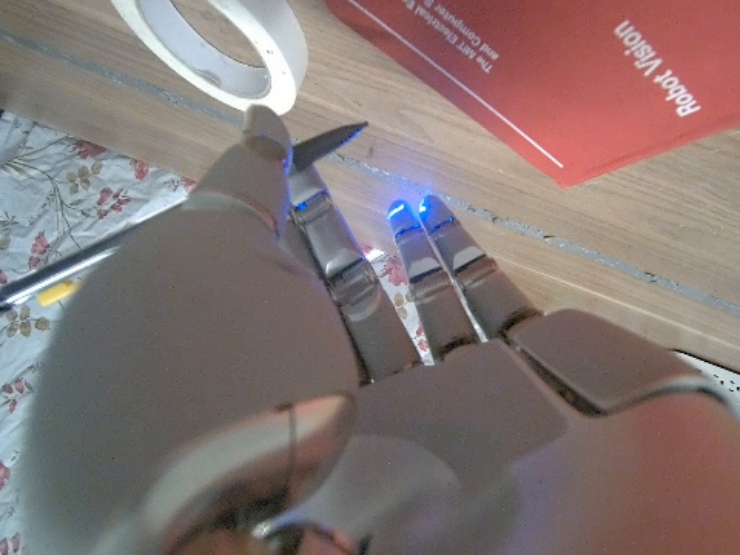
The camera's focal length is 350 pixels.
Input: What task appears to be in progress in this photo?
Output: The robotic hand appears to be gripping a dark, pointed object between its thumb and a finger.
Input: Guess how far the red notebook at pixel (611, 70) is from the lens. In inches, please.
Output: 5.0
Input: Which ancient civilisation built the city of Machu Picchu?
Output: Machu Picchu was built by the Inca civilisation.
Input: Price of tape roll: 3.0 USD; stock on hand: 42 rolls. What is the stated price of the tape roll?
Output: The stated price of the tape roll is 3.0 USD.
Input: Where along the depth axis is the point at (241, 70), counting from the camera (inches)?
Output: 10.6
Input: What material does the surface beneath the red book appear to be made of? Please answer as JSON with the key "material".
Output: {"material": "wood"}
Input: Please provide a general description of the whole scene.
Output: A grey robotic hand with blue light glowing at some of its fingertips extends over a wooden surface and holds a dark, pointed object. A roll of white tape and a red book lie on the wood beyond the hand. A white covering with a floral pattern is visible on the left.
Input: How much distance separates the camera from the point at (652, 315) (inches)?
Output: 16.9
